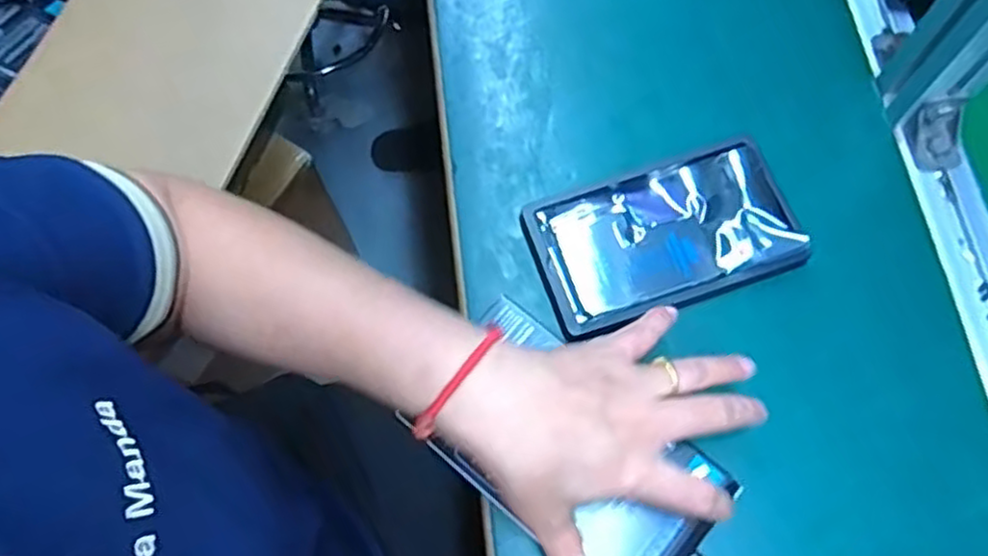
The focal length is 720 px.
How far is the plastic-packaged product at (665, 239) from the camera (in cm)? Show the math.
Edge pixels: (541, 280), (783, 198)
Real span ~ 16.1 cm
Apparent span = sqrt((783 - 541)**2 + (280 - 198)**2) = 256 px
Distance from the camera = focal length * real span / apparent span = 720 * 16.1 / 256 = 45.3 cm
